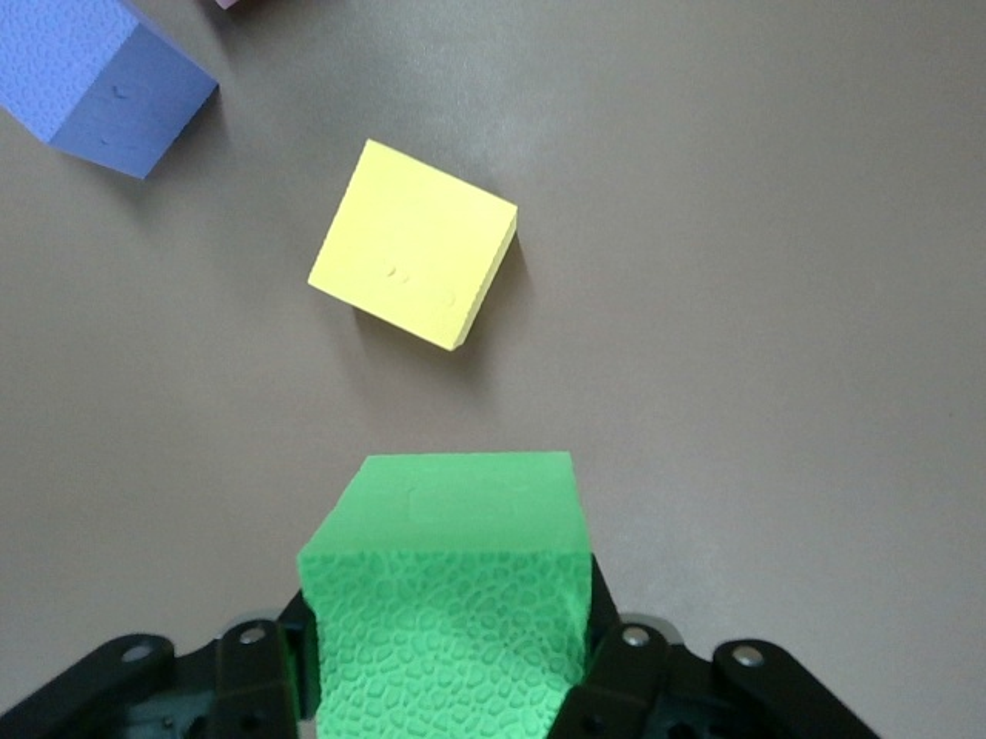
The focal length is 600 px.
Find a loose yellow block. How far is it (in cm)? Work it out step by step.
Pixel: (413, 244)
Endpoints: (380, 318), (447, 174)
Span in pixels = sqrt((447 - 380)**2 + (318 - 174)**2) = 159 px
Actual span ~ 6.0 cm
Depth = focal length * actual span / span in pixels = 600 * 6.0 / 159 = 22.6 cm
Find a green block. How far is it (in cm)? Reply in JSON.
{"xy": [447, 593], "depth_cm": 11.7}
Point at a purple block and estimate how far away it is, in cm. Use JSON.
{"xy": [108, 86], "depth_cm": 23.3}
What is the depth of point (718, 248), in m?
0.28
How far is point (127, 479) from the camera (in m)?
0.30
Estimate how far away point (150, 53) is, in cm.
23.7
